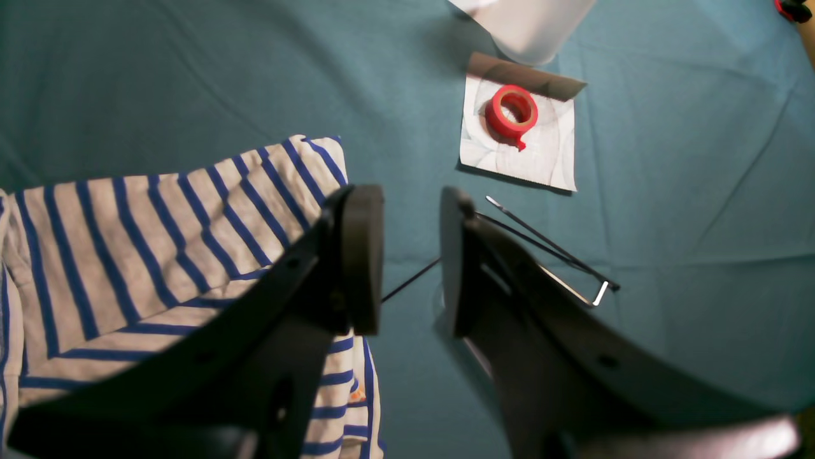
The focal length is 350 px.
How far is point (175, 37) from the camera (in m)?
0.266
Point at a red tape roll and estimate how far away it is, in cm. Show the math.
Pixel: (513, 96)
Opposite edges: (493, 96), (531, 127)
Span in the image = sqrt((531 - 493)^2 + (127 - 96)^2) = 49 px
True span ≈ 4.5 cm
Depth = focal length * true span / span in the image = 350 * 4.5 / 49 = 32.1 cm
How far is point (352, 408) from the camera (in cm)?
22.0
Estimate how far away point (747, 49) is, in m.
0.476
